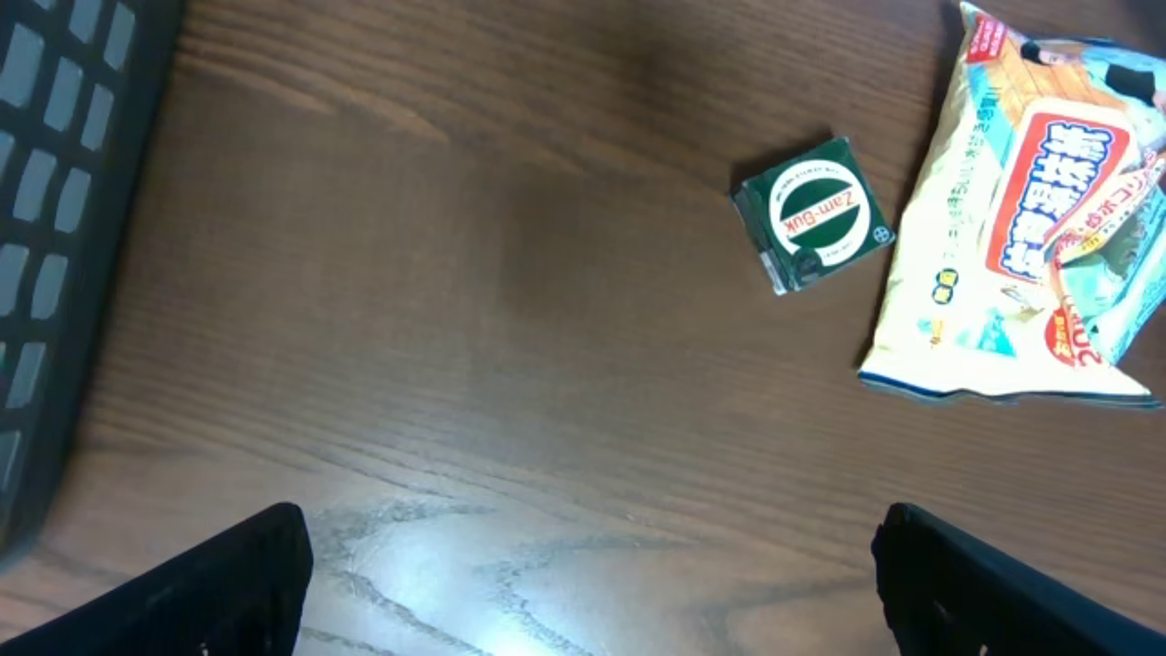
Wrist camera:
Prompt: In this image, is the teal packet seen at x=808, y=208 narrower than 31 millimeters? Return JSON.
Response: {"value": false}

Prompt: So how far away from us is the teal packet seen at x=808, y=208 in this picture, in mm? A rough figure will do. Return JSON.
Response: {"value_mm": 304}

